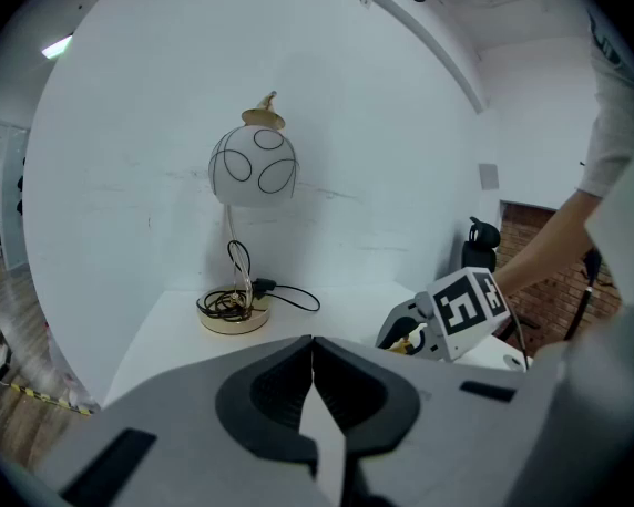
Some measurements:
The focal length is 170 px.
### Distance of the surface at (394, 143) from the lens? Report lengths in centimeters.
The surface at (394, 143) sits about 51.3cm away.

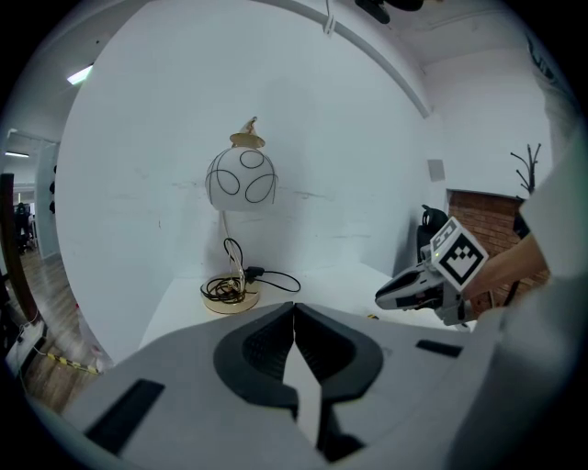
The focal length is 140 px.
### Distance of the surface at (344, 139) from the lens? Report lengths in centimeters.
The surface at (344, 139) sits about 49.6cm away.

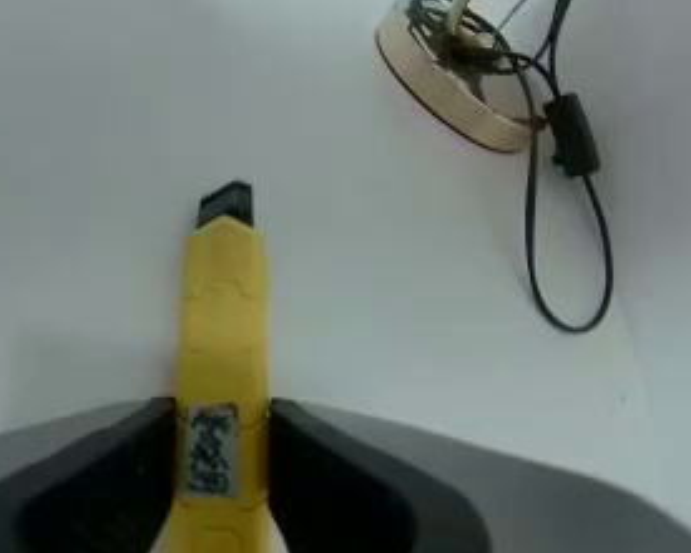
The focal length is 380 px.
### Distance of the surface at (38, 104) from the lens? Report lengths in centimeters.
The surface at (38, 104) sits about 11.9cm away.

